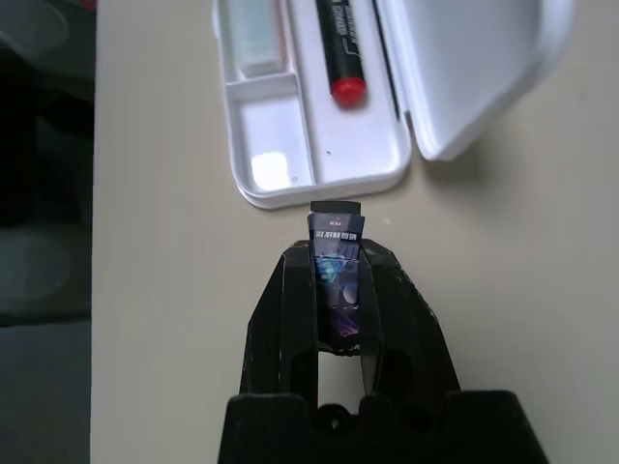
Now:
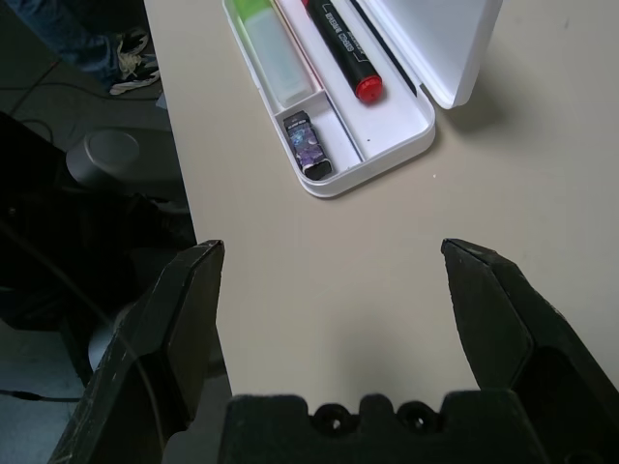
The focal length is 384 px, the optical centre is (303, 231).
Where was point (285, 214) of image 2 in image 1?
[210, 212]
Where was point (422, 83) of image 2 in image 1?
[408, 110]
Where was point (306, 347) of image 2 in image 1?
[192, 375]
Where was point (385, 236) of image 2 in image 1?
hidden
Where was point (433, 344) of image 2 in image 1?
hidden
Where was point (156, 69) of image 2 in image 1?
out of view
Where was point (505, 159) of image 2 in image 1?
[465, 229]
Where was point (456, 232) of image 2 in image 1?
hidden
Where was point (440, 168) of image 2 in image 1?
[395, 215]
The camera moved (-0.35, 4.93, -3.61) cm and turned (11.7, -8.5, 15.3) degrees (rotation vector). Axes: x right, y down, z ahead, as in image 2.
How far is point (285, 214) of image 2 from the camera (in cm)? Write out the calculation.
Match in image 1: (210, 212)
Lens distortion: small
Corrected for the turn = (210, 212) rotated by (-11.7, 8.5, -15.3) degrees = (276, 307)
Parallax in y = 307 − 214 = 93 px
Pixels from centre = 307 − 231 = 76 px
Depth = (focal length × move down − pixels from centre × move ahead) / parallax = (384 × 4.93 − 76 × (-3.61)) / 93 = (1893.12 − (-274.36)) / 93 = 2167.48 / 93 = 23.3 cm
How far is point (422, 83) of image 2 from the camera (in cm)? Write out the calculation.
Match in image 1: (408, 110)
Lens distortion: small
Corrected for the turn = (408, 110) rotated by (-11.7, 8.5, -15.3) degrees = (439, 157)
Parallax in y = 157 − 83 = 74 px
Pixels from centre = 157 − 231 = -74 px
Depth = (focal length × move down − pixels from centre × move ahead) / parallax = (384 × 4.93 − (-74) × (-3.61)) / 74 = (1893.12 − 267.14) / 74 = 1625.98 / 74 = 22.0 cm
